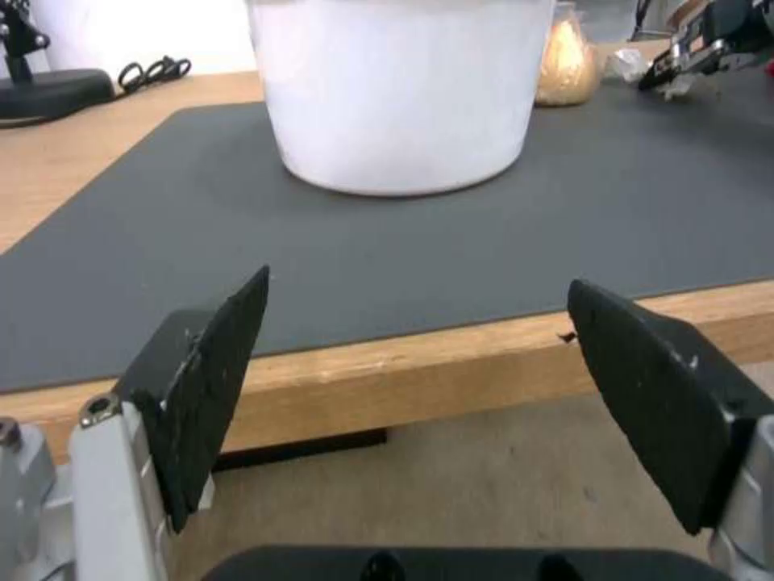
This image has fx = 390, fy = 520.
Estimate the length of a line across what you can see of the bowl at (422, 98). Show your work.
Actual size ≈ 17.6 cm
Edges: (264, 98), (534, 98)
Apparent size = 534 - 264 = 270 px
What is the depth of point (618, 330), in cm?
10.1
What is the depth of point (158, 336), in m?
0.093
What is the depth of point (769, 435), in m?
0.070
